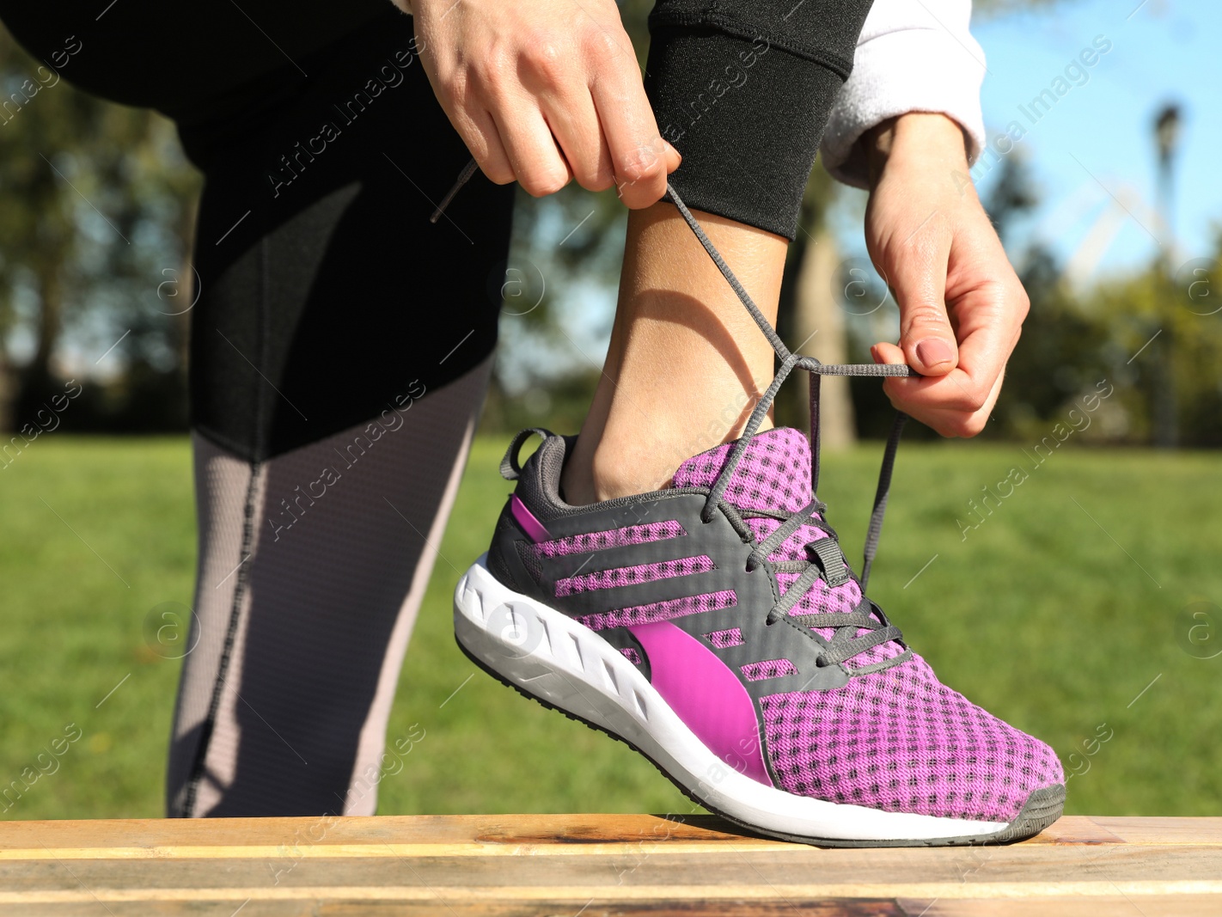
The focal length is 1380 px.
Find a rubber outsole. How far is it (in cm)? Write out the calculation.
Position in the image: (1015, 829)
Opposite edges: (458, 644), (1035, 834)
Size in pixels = √((1035 − 458)² + (834 − 644)²) = 607 px
Real size ≈ 23.8 cm
Depth = focal length × real size / size in pixels = 1380 × 23.8 / 607 = 54.1 cm
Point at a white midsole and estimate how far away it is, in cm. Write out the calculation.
Position in the image: (652, 719)
Opposite edges: (454, 604), (998, 831)
Size in pixels = √((998 − 454)² + (831 − 604)²) = 589 px
Real size ≈ 25.0 cm
Depth = focal length × real size / size in pixels = 1380 × 25.0 / 589 = 58.6 cm
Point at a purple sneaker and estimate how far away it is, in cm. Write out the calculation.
Position in the image: (742, 655)
Opposite edges: (499, 518), (1048, 824)
Size in pixels = √((1048 − 499)² + (824 − 518)²) = 629 px
Real size ≈ 26.0 cm
Depth = focal length × real size / size in pixels = 1380 × 26.0 / 629 = 57.0 cm
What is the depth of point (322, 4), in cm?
60.9
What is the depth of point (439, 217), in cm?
65.2
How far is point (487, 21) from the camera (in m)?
0.498
